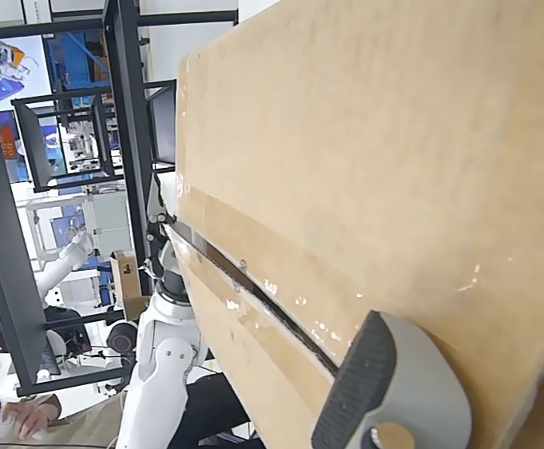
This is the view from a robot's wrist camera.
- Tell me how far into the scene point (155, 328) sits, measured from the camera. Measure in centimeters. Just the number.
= 49.3
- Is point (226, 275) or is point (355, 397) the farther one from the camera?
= point (226, 275)
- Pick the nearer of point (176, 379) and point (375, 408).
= point (375, 408)
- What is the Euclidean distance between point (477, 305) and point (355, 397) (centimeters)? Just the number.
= 3.1
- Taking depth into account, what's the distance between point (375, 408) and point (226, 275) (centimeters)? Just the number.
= 15.7
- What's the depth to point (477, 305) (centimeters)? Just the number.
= 8.7
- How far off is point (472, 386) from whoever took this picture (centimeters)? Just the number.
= 8.7
